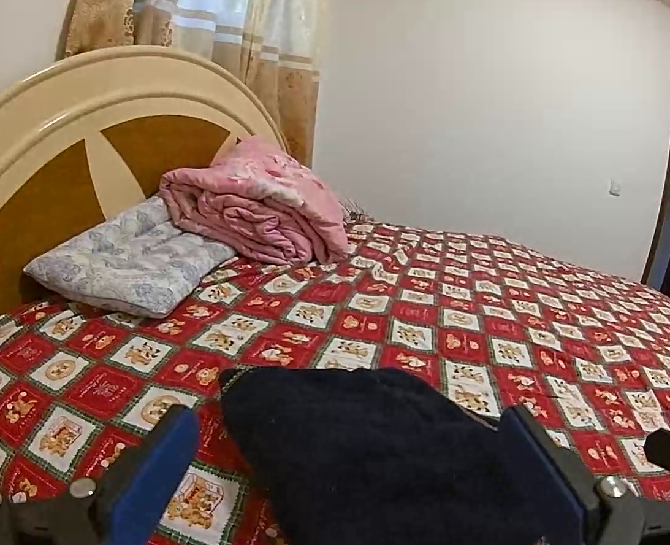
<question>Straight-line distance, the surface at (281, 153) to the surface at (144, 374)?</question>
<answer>About 97.3 cm apart.</answer>
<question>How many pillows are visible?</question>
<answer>There is one pillow visible.</answer>
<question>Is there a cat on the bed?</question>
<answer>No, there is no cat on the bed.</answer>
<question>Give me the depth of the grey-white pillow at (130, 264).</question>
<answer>Its depth is about 66.4 cm.</answer>
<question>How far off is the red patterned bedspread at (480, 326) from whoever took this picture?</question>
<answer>It's about 71.7 cm away.</answer>
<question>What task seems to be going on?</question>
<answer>The gripper seems to be handling or folding a dark piece of fabric on a bed.</answer>
